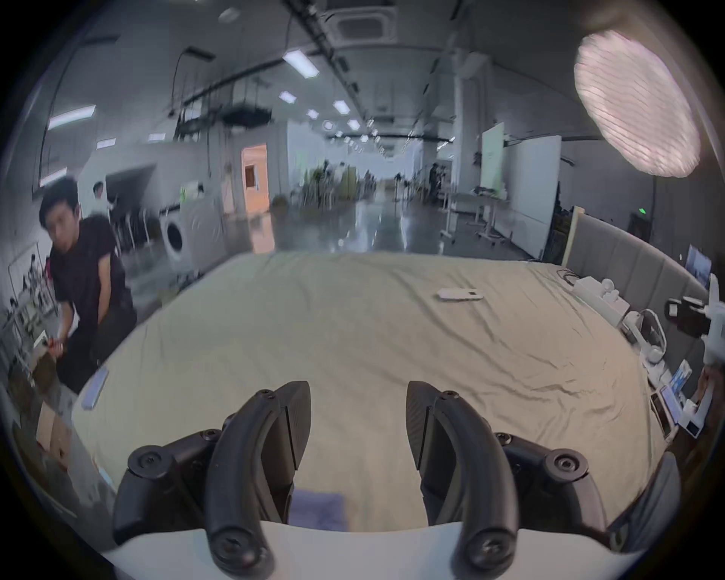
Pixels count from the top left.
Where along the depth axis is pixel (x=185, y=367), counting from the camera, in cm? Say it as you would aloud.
Thirty-eight centimetres
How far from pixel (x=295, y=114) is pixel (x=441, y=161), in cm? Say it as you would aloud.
Five hundred four centimetres
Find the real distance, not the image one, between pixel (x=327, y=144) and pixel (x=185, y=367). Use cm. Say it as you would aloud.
Seven hundred fifty-five centimetres
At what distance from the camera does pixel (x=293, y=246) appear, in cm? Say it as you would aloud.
Three hundred one centimetres
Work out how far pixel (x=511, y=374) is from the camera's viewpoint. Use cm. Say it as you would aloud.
Thirty-seven centimetres
